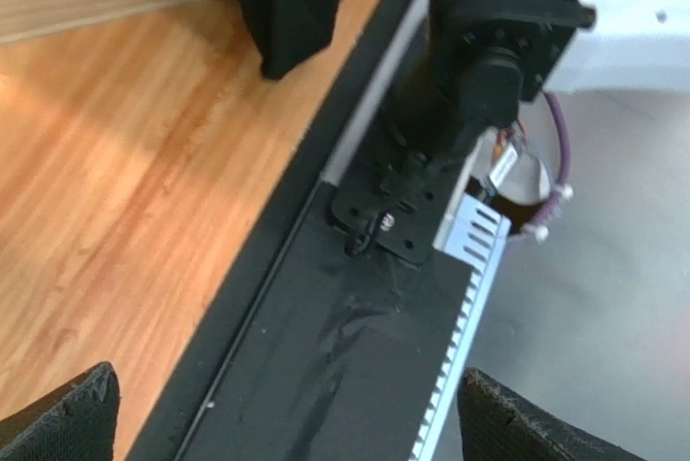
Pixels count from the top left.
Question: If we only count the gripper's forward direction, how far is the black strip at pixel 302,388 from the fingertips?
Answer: 4.8 in

